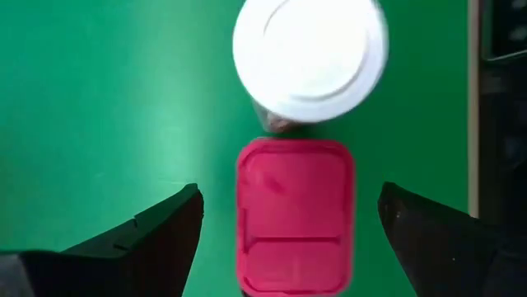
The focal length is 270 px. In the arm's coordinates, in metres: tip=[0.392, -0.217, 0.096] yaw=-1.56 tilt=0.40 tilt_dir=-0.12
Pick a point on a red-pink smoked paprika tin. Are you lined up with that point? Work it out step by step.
Red-pink smoked paprika tin: at (294, 216)
Going straight down, the gripper lands at: (290, 198)
Error right in the image: about 0.001 m
Error up in the image: about -0.007 m
Image right, in the arm's axes = (cos(yaw), sin(yaw)) = (cos(-1.56), sin(-1.56)) = (0.011, -1.000)
Image up, in the arm's axes = (-sin(yaw), cos(yaw)) = (1.000, 0.011)
Move = error right * image right + error up * image up = 0.001 * (0.011, -1.000) + (-0.007) * (1.000, 0.011) = (-0.007, -0.001) m
Goal = tip + move = (0.392, -0.217) + (-0.007, -0.001) = (0.385, -0.218) m
Length of the move = sqrt((-0.007)^2 + (-0.001)^2) = 0.007 m
Lined up (within 0.02 m)? 0.007 < 0.02, so yes
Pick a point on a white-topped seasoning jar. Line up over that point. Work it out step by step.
White-topped seasoning jar: at (310, 56)
Going straight down, the gripper lands at: (290, 198)
Error right in the image: about 0.004 m
Error up in the image: about 0.047 m
Image right, in the arm's axes = (cos(yaw), sin(yaw)) = (cos(-1.56), sin(-1.56)) = (0.011, -1.000)
Image up, in the arm's axes = (-sin(yaw), cos(yaw)) = (1.000, 0.011)
Move = error right * image right + error up * image up = 0.004 * (0.011, -1.000) + 0.047 * (1.000, 0.011) = (0.047, -0.003) m
Goal = tip + move = (0.392, -0.217) + (0.047, -0.003) = (0.439, -0.220) m
Length of the move = sqrt(0.047^2 + (-0.003)^2) = 0.047 m
Lined up to begin with (within 0.02 m)? 0.047 >= 0.02, so no
